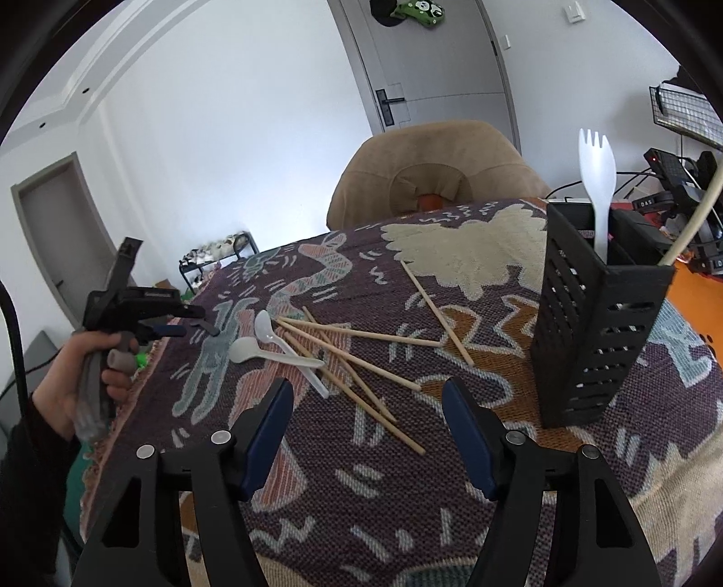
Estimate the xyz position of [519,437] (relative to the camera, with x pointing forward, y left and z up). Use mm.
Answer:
(72, -49, -40)

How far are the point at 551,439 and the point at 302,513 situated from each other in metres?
0.169

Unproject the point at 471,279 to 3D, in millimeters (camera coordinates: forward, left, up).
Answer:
(288, -115, 34)

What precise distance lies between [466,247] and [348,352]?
0.695ft

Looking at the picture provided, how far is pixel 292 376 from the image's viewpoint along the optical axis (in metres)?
0.247

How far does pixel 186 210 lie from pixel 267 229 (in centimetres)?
70.5

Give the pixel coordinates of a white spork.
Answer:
(598, 181)

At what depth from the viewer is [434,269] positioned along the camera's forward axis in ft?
1.056

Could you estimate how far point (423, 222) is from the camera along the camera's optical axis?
44.2 centimetres

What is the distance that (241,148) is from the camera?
1.424m

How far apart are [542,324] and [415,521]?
0.148 metres

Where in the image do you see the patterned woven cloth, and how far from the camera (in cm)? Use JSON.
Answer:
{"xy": [452, 474], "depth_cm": 14.4}

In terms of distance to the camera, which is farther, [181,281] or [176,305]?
[181,281]

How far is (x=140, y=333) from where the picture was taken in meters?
0.287

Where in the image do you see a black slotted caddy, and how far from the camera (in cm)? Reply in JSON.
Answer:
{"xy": [597, 343], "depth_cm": 9.3}

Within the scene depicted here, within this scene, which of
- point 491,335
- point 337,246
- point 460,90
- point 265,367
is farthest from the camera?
point 460,90

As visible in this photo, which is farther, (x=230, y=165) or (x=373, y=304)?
(x=230, y=165)

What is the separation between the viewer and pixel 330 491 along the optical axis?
0.504 ft

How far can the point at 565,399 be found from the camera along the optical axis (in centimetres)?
12.2

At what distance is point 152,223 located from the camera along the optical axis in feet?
5.756
